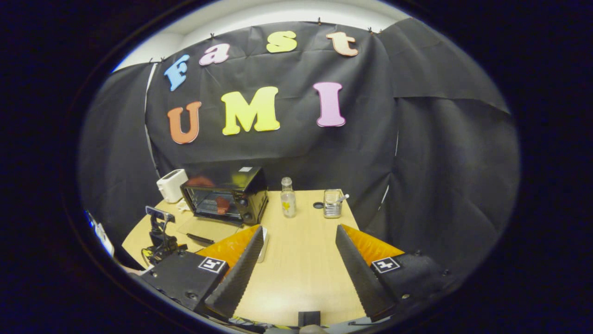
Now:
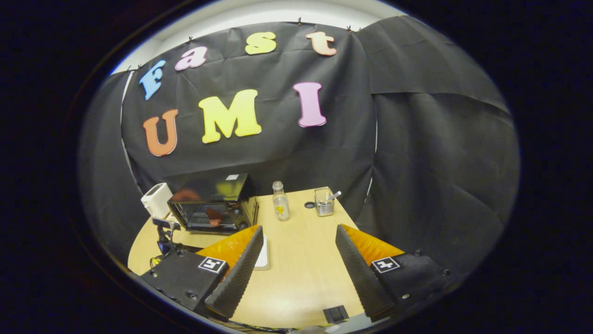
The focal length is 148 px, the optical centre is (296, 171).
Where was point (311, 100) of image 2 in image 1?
[331, 100]
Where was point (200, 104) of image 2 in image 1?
[222, 98]
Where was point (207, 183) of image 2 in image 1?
[221, 172]
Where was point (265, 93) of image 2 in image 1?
[286, 91]
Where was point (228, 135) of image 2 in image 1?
[247, 129]
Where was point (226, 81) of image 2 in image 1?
[248, 78]
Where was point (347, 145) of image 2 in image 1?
[365, 149]
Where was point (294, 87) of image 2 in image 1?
[314, 86]
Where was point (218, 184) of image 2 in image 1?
[233, 175]
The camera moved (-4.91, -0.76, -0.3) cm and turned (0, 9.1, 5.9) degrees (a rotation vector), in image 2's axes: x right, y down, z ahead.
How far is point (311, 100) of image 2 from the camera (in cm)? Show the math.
Match in image 1: (331, 100)
Lens distortion: too large to triangulate
Depth by eye: about 72.3 cm
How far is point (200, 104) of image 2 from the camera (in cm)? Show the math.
Match in image 1: (222, 98)
Lens distortion: too large to triangulate
Depth by eye: about 64.3 cm
